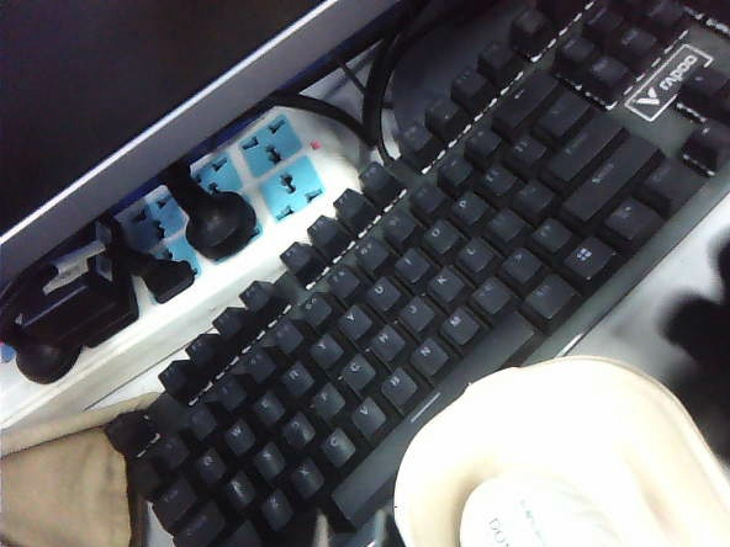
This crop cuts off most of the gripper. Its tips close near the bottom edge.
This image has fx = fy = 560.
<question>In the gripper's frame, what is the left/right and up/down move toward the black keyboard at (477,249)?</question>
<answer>right: 4.1 cm; down: 2.6 cm</answer>
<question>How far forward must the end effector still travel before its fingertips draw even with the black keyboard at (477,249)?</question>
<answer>17.0 cm</answer>
